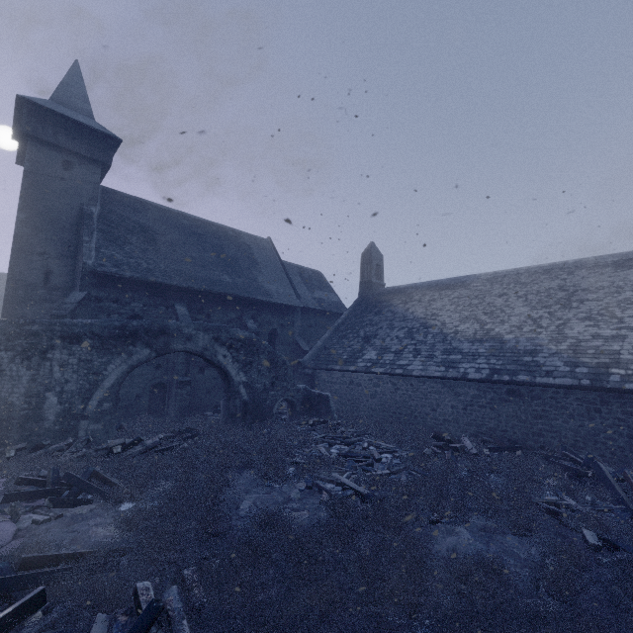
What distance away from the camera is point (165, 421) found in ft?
49.5

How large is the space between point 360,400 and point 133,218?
17052mm

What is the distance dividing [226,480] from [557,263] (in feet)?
63.5

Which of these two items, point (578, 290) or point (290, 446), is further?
point (578, 290)

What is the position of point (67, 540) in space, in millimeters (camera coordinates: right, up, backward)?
(-4651, -4189, -5918)

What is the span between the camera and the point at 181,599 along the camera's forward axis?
409cm

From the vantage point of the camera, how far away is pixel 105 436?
11383mm

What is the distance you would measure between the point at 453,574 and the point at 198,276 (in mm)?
17849

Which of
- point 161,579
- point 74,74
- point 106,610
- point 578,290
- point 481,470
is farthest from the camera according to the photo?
point 74,74

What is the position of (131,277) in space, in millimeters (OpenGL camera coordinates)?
(-8990, 1894, -15344)

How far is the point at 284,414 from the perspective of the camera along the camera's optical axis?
18109 millimetres

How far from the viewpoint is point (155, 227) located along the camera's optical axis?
765 inches

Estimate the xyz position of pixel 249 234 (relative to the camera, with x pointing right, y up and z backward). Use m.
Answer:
(-5.47, 6.69, -25.95)

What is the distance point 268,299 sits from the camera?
21438 mm

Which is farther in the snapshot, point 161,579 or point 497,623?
point 161,579

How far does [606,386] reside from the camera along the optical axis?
10.6 meters

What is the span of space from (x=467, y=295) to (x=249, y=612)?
18651 millimetres

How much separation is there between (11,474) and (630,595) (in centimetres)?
1369

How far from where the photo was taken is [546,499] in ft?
26.1

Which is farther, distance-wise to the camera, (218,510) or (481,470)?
(481,470)

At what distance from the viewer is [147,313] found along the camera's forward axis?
53.7ft

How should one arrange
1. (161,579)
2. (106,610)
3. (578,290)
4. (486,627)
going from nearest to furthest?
(486,627) < (106,610) < (161,579) < (578,290)

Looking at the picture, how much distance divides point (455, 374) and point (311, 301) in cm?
1360
